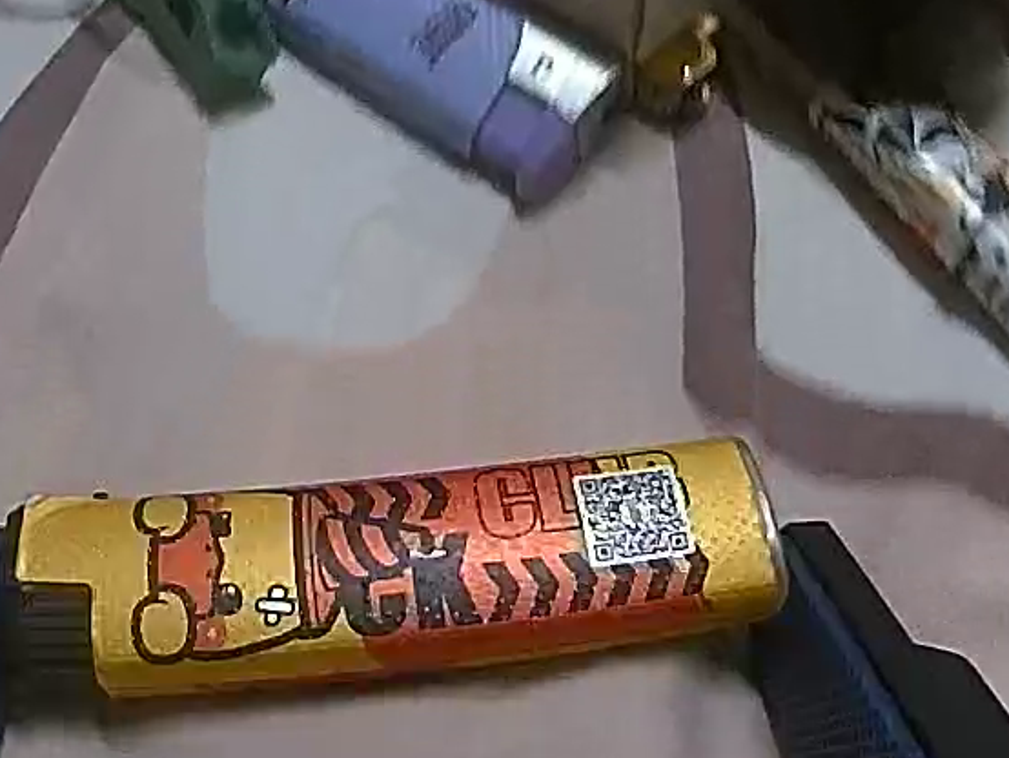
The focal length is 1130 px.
- the orange-yellow lighter at column 394, row 569 depth value: 10.3 cm.
- the orange-yellow lighter at column 394, row 569 width estimate: 2.0 cm.
